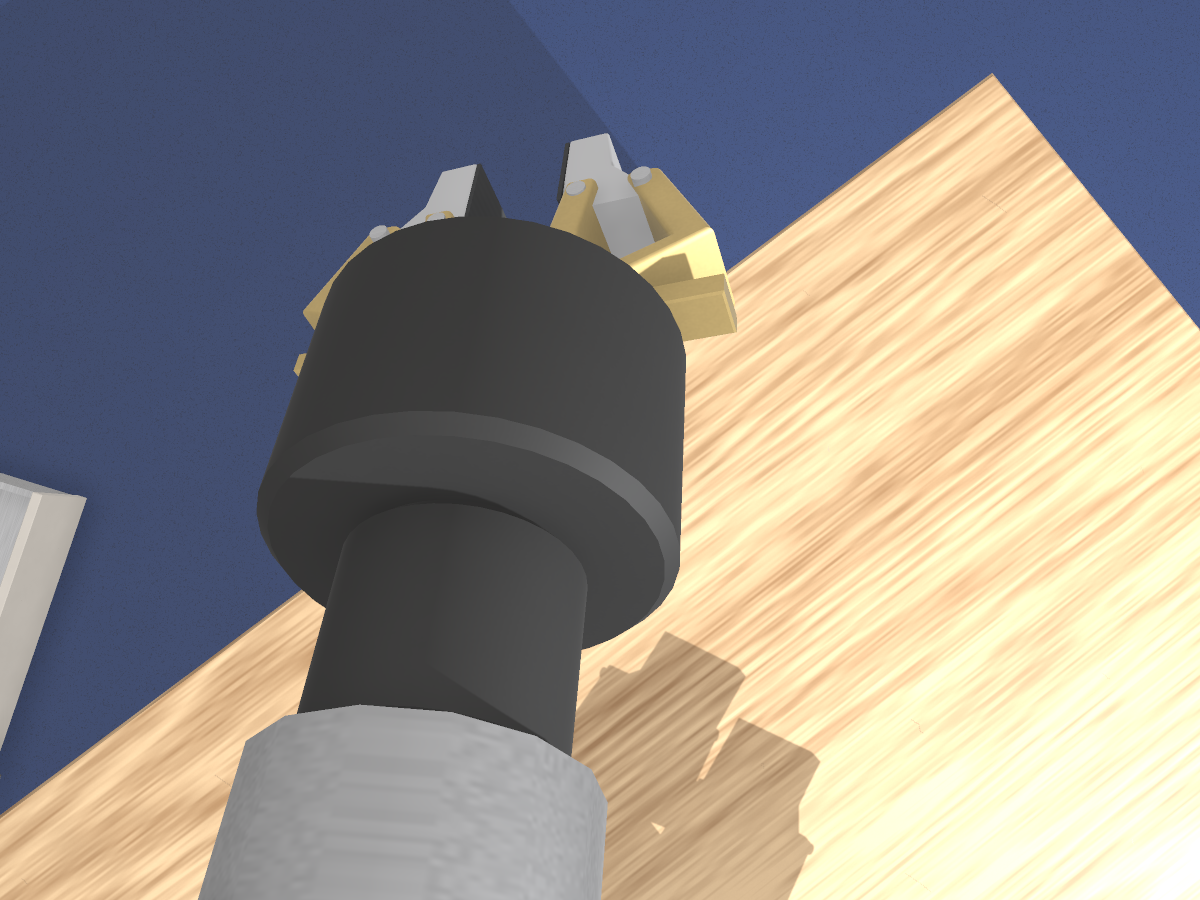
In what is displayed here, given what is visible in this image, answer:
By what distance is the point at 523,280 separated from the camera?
186 mm

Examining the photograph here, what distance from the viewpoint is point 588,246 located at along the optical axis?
0.198 m

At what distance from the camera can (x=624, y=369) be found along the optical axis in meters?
0.186

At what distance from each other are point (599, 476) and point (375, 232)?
109mm

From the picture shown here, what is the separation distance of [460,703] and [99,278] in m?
1.392

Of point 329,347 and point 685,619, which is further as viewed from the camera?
point 685,619

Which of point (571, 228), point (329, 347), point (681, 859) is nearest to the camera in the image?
point (329, 347)

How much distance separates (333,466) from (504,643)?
4.1cm

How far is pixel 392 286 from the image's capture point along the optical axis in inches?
7.42

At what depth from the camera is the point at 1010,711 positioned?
2.016 feet

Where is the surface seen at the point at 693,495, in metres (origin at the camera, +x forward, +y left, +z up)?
(0.624, -0.055, -0.027)

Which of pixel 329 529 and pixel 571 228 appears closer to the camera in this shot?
pixel 329 529

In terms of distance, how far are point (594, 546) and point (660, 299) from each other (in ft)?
0.173

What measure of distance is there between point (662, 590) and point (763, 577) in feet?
1.427

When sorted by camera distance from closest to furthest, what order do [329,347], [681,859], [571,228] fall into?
[329,347] < [571,228] < [681,859]

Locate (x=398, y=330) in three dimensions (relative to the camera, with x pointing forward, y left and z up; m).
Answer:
(0.179, 0.034, 0.020)

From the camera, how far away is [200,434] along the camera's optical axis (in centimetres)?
135.4

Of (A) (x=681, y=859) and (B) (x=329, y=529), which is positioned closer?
(B) (x=329, y=529)

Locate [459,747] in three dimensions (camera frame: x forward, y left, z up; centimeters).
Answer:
(14.3, 1.9, -4.0)

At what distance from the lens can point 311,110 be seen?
1.388 m

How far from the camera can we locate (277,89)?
1.390 meters

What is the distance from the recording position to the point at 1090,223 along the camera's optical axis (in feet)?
2.091

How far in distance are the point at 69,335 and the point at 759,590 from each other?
3.604ft
